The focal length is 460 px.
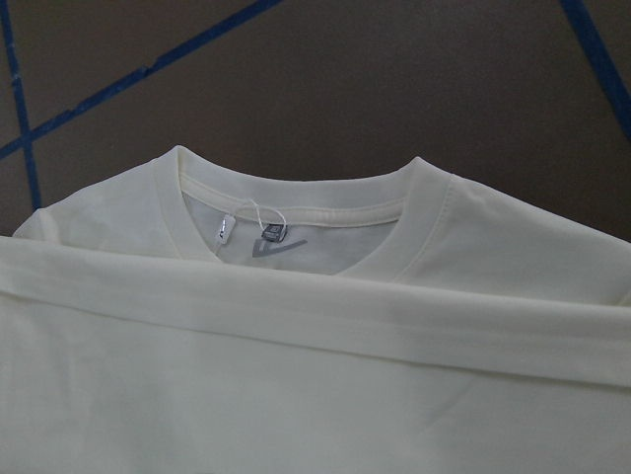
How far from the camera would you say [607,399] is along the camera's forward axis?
214 mm

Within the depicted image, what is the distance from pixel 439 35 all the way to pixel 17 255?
0.341 m

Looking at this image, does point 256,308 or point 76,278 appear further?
point 76,278

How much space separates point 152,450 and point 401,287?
0.630 ft

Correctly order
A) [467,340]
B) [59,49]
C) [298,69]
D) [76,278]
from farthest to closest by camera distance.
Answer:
[59,49] → [76,278] → [298,69] → [467,340]

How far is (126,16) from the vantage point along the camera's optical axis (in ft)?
1.154

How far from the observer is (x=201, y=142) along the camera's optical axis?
315 millimetres

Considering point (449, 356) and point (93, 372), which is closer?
point (449, 356)

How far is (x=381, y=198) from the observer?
0.264 m

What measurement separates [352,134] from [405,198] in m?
0.055

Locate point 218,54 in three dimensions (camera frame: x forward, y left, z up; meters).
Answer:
(0.320, 0.069, 0.127)

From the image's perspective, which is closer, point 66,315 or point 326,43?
point 326,43

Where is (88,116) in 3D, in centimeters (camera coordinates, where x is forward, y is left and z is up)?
(35.0, 17.6, 9.2)

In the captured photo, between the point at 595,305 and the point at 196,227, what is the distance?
23.3cm

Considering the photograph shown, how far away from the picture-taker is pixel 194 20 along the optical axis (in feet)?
1.083

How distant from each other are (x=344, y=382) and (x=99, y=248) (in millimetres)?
199

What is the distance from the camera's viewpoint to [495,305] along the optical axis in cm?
22.6

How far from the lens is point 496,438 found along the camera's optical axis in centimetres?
22.9

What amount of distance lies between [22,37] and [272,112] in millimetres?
257

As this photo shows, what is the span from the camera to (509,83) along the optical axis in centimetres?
25.3

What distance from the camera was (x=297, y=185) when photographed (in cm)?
28.5

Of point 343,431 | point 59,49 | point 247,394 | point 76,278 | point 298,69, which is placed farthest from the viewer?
point 59,49

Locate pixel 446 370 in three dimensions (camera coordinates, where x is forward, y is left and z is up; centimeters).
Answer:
(24.0, -6.8, -7.1)
